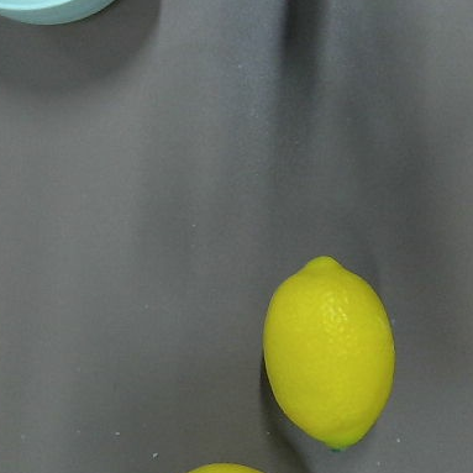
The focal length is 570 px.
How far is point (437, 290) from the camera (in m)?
0.322
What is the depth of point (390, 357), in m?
0.273
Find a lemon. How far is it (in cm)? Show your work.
Position in the image: (326, 336)
Edges: (269, 307), (388, 396)
Apparent size = √((388 − 269)² + (396 − 307)²) = 149 px
True size ≈ 7.0 cm
Depth = focal length × true size / apparent size = 570 × 7.0 / 149 = 26.8 cm
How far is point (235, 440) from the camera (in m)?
0.320
